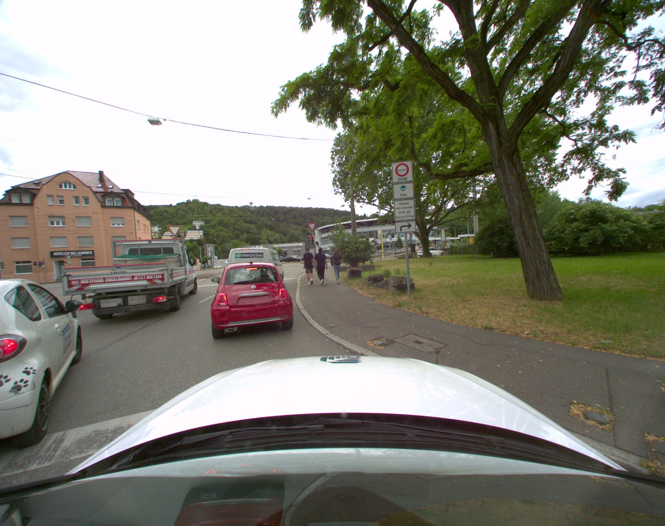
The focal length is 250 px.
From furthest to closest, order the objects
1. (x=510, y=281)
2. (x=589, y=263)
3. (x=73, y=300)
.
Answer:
(x=589, y=263), (x=510, y=281), (x=73, y=300)

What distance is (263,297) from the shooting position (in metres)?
5.06

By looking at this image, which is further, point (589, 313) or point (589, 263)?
point (589, 263)

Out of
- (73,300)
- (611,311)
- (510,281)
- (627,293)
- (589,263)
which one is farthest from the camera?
(589,263)

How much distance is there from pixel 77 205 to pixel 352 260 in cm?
4741

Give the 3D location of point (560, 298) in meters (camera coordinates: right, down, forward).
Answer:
(4.98, 0.80, 5.54)

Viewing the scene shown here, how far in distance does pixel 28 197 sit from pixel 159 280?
52.7m

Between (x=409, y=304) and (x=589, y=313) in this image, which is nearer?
(x=589, y=313)

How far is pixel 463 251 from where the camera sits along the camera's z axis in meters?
33.5

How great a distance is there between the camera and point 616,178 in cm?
768

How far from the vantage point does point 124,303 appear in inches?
260

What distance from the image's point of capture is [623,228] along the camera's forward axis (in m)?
15.7

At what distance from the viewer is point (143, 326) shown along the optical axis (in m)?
6.28

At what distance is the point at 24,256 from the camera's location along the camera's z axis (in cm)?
3694

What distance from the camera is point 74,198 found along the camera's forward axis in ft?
129

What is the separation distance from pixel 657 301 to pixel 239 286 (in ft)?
27.4

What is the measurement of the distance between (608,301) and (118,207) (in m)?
56.7

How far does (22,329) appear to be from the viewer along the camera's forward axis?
212 cm

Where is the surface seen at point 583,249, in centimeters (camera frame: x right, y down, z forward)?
(1784, -85, 1801)

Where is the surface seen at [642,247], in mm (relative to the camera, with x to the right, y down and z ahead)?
(22309, -987, 18169)

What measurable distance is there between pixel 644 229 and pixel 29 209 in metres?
69.5

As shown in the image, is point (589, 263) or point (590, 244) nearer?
point (589, 263)

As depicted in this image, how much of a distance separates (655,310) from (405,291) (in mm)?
4783
